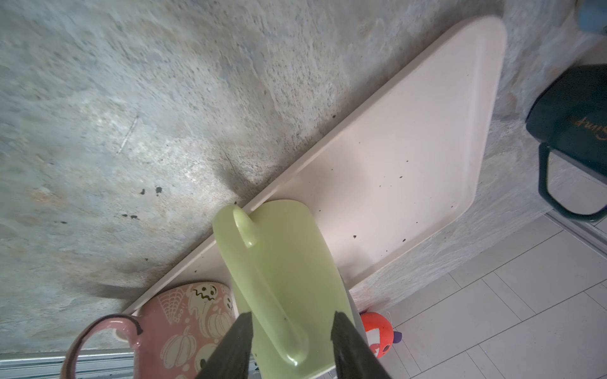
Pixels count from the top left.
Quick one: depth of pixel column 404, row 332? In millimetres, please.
Maybe 691 millimetres.
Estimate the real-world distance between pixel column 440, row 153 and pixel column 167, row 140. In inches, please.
The distance is about 9.2 inches.
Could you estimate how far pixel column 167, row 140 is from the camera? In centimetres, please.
11.4 centimetres.
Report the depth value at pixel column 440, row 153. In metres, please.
Maybe 0.208 metres.
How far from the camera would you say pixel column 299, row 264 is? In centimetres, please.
Depth: 13.5 centimetres.
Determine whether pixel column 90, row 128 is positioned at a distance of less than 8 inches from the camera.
yep
